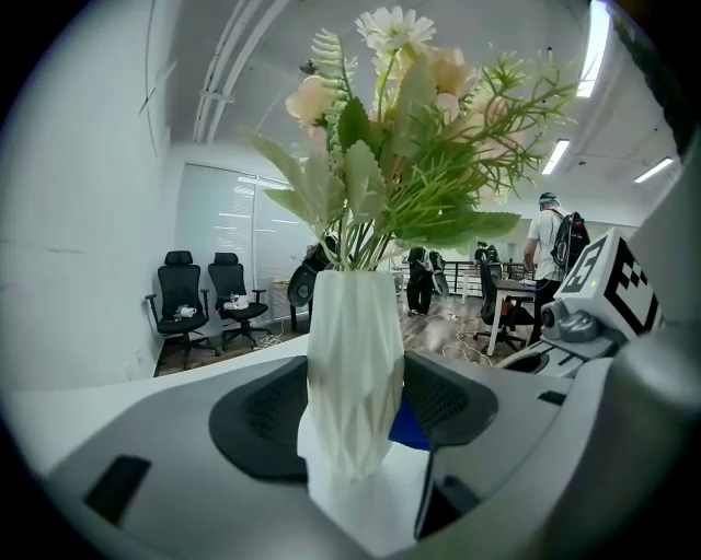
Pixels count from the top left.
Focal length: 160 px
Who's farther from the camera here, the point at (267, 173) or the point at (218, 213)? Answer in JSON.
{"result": "point at (267, 173)"}

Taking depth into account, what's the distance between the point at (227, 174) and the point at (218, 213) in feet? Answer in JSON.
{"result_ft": 2.0}

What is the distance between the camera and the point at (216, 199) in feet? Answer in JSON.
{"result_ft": 5.8}

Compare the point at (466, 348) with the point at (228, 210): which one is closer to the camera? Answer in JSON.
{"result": "point at (466, 348)"}

